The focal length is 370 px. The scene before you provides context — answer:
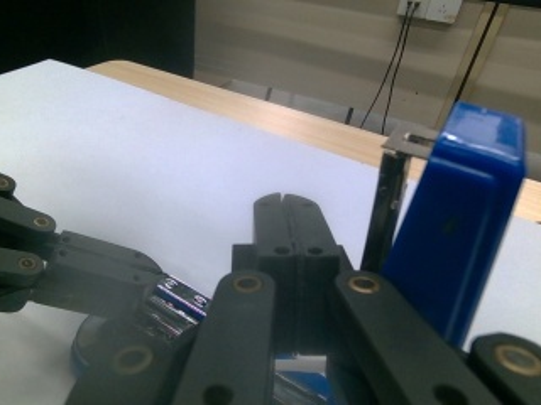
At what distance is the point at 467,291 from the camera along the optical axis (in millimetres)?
67

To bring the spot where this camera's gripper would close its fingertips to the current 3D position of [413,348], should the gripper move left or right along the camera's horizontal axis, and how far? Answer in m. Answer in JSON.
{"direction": "right", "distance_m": 0.018}

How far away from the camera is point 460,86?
1219 mm

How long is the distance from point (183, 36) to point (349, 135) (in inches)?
36.20

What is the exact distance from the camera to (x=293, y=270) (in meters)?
0.08

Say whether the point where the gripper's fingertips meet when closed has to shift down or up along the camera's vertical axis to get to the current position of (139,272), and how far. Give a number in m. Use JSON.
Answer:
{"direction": "down", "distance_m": 0.021}

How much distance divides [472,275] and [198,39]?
1608 millimetres

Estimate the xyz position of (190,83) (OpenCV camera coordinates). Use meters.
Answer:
(-0.101, -0.150, 0.457)

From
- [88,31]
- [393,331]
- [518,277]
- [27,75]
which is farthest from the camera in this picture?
[88,31]

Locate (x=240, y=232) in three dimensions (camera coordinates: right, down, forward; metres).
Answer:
(-0.019, 0.018, 0.227)

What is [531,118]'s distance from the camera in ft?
3.92

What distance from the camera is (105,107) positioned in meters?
0.34

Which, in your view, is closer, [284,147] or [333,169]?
[333,169]

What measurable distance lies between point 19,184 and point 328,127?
0.936 feet

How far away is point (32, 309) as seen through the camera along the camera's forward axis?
172mm

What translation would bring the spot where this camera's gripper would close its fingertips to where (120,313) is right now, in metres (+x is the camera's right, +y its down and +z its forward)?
(-0.060, 0.036, 0.025)

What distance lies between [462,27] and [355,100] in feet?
1.25

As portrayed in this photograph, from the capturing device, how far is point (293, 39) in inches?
52.36

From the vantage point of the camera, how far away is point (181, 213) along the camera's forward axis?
23.5 cm

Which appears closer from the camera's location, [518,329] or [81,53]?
[518,329]

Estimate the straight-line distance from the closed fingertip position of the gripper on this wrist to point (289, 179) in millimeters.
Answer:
164

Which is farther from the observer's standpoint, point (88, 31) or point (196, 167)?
point (88, 31)

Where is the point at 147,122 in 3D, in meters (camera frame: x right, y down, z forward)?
(-0.111, -0.072, 0.325)

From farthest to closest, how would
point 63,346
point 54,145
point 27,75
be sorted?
point 27,75
point 54,145
point 63,346

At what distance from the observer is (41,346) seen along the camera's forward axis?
15.9 centimetres

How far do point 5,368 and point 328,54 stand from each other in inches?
52.84

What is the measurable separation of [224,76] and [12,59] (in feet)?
3.06
